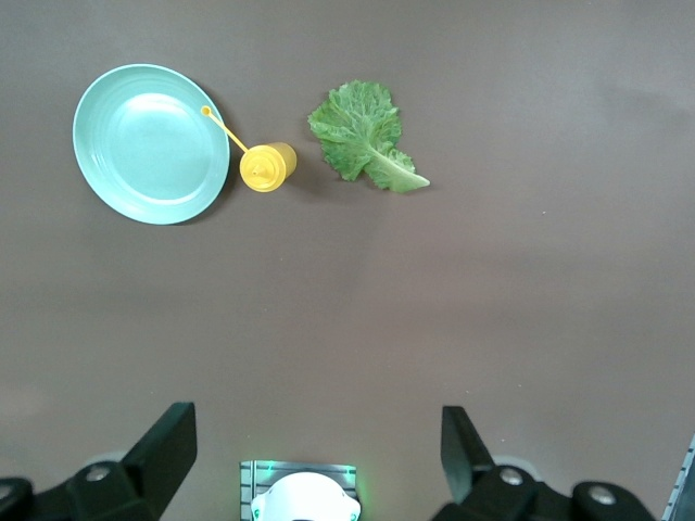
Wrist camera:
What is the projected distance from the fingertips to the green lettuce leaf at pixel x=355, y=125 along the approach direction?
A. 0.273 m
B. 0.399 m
B
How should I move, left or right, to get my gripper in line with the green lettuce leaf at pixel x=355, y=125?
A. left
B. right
B
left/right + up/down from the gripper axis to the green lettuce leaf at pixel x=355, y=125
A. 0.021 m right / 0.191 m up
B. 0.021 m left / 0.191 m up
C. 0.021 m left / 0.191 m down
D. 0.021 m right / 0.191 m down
A
